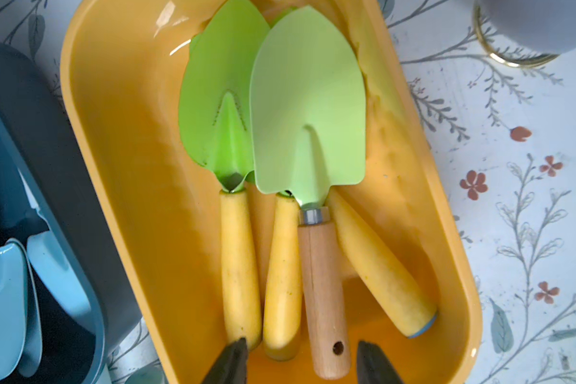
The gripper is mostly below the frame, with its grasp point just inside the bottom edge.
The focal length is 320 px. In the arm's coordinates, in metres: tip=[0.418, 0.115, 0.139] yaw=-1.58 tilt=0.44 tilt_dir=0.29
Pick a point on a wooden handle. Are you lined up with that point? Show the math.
Wooden handle: pixel (323, 292)
Spot straight below the gripper: (327, 268)
Gap right in the picture: about -0.002 m
Gap up in the picture: about -0.012 m
Picture right, in the arm's axes = (cos(yaw), sin(yaw)) = (cos(-1.58), sin(-1.58)) = (-0.009, -1.000)
Picture up, in the arm's axes = (-sin(yaw), cos(yaw)) = (1.000, -0.009)
Move = gap right * picture right + gap up * picture up = -0.002 * (-0.009, -1.000) + (-0.012) * (1.000, -0.009) = (-0.012, 0.002) m
Target = tip + move = (0.418, 0.115) + (-0.012, 0.002) = (0.406, 0.117) m
Length of the move = sqrt((-0.012)^2 + 0.002^2) = 0.012 m
Lined up (within 0.02 m)? 0.012 < 0.02, so yes
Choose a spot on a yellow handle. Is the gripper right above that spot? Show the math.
Yellow handle: pixel (240, 270)
Spot straight below the gripper: (327, 268)
Gap right in the picture: about -0.055 m
Gap up in the picture: about -0.008 m
Picture right, in the arm's axes = (cos(yaw), sin(yaw)) = (cos(-1.58), sin(-1.58)) = (-0.009, -1.000)
Picture up, in the arm's axes = (-sin(yaw), cos(yaw)) = (1.000, -0.009)
Move = gap right * picture right + gap up * picture up = -0.055 * (-0.009, -1.000) + (-0.008) * (1.000, -0.009) = (-0.008, 0.055) m
Target = tip + move = (0.418, 0.115) + (-0.008, 0.055) = (0.410, 0.170) m
Length of the move = sqrt((-0.008)^2 + 0.055^2) = 0.056 m
Lined up (within 0.02 m)? 0.056 >= 0.02, so no
